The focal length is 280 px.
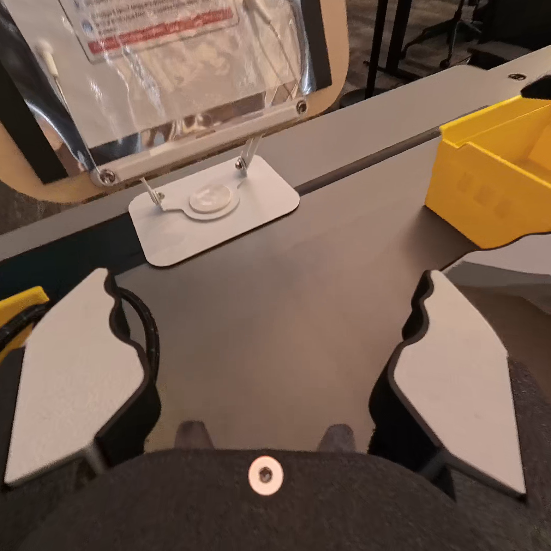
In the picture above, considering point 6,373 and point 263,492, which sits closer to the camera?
point 263,492

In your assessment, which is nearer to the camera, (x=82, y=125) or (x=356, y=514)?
(x=356, y=514)

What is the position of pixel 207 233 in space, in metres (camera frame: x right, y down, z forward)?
(-0.092, -0.056, 0.380)

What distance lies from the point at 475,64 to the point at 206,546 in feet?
4.626

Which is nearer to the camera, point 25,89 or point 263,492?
point 263,492

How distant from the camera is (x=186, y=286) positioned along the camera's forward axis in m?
0.336

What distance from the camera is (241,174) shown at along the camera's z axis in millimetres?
446

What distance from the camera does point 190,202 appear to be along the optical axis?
0.407 metres

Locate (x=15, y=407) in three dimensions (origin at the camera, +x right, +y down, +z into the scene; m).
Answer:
(-0.058, 0.029, 0.062)

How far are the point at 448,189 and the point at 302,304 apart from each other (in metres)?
0.217

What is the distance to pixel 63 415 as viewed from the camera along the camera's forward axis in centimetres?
6.0

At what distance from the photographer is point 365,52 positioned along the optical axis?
2.579 meters

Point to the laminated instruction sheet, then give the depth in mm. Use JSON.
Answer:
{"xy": [165, 21], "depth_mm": 221}

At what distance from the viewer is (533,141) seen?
39.5 cm

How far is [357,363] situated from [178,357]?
17.5 centimetres

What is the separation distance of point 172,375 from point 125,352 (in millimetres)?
222

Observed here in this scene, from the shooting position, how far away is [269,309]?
0.309m

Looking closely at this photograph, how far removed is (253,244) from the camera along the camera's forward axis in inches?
14.49
